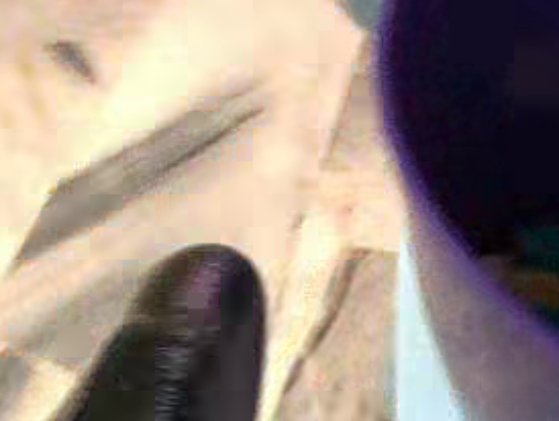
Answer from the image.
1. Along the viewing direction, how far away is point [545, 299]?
40.3 centimetres
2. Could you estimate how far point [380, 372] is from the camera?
83.5 centimetres
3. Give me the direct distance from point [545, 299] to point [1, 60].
97.2 centimetres
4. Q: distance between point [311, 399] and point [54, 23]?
69.2 centimetres
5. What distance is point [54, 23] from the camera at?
122.3 centimetres
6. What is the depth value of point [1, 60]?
119.1 centimetres
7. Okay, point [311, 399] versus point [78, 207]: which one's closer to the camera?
Point [311, 399]
